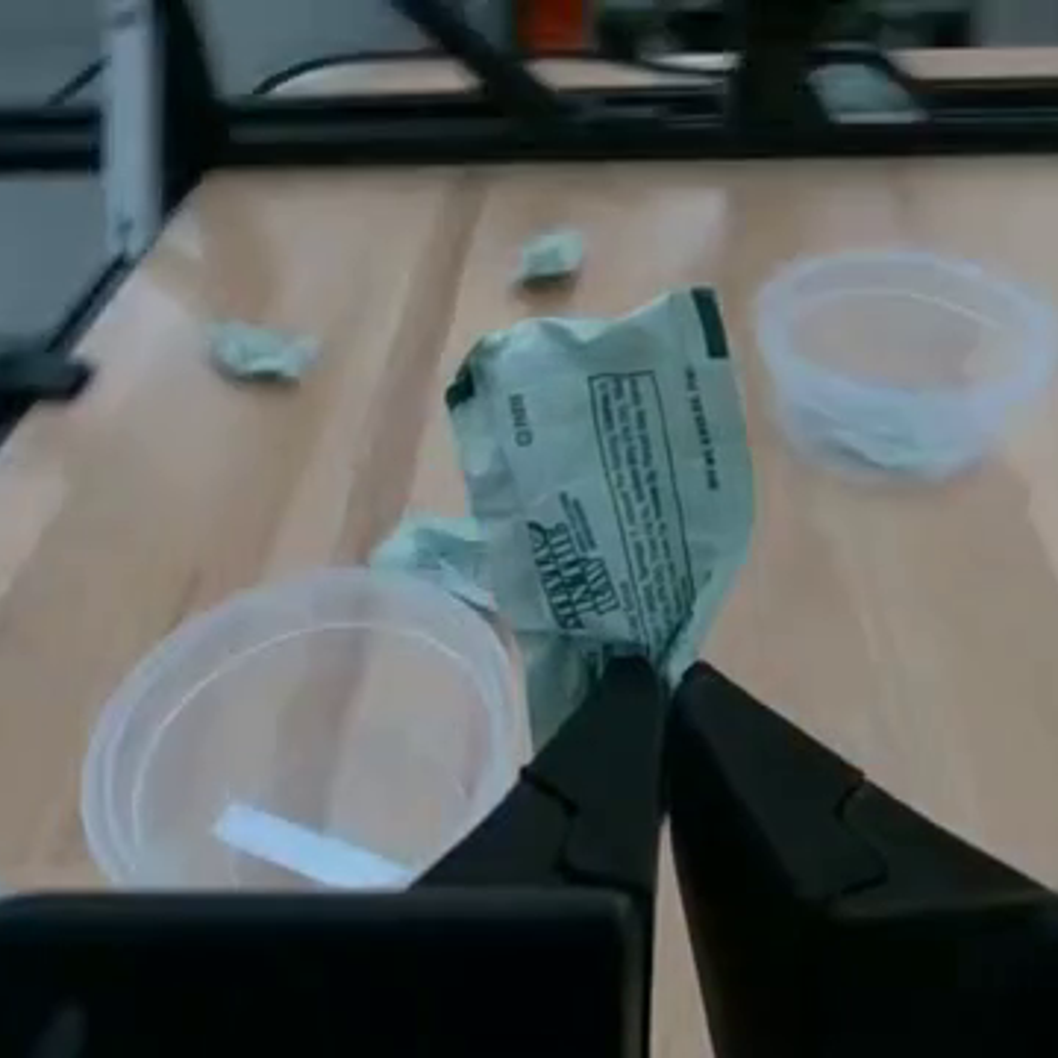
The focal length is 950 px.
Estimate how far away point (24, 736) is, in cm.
29.9
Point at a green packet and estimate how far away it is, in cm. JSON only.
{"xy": [639, 583], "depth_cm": 10.6}
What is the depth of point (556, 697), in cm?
10.7
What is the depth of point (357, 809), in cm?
27.4
